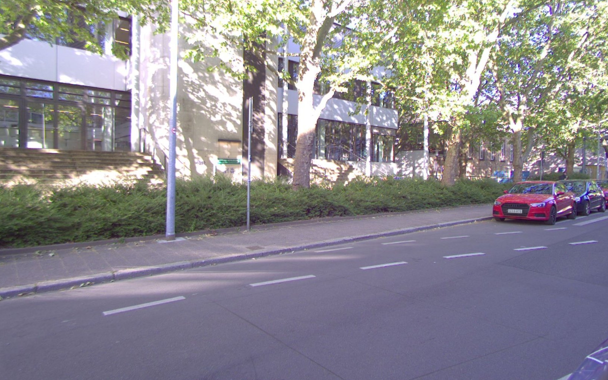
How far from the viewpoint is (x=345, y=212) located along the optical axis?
1200 centimetres

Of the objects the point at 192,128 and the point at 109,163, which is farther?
the point at 192,128

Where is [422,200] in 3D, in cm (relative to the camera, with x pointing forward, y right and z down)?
(1477, 466, 41)

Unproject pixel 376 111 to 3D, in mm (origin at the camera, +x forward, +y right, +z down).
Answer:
(32472, 6319, -6629)

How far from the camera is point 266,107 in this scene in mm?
19276

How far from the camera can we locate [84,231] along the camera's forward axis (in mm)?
7220

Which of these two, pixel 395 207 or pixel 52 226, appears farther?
pixel 395 207

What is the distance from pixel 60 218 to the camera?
730cm

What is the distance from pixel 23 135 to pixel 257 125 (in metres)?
10.7

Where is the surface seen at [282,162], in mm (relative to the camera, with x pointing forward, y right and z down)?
(20909, -1203, -1462)

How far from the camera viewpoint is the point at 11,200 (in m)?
6.85

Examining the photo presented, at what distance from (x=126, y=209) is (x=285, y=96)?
14590 mm

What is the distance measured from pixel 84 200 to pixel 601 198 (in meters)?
19.5

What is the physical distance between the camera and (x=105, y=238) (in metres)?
7.38

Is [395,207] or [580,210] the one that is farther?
[580,210]

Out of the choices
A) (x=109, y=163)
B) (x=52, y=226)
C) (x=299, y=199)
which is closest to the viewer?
(x=52, y=226)

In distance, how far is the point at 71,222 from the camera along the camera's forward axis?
23.6ft

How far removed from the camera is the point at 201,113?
1698 cm

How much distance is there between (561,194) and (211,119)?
14.3m

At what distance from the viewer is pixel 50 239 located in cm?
684

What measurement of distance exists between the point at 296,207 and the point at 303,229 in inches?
46.8

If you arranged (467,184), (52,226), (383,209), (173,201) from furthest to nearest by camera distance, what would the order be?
(467,184) > (383,209) > (173,201) > (52,226)

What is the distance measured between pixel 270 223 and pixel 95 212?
13.5ft
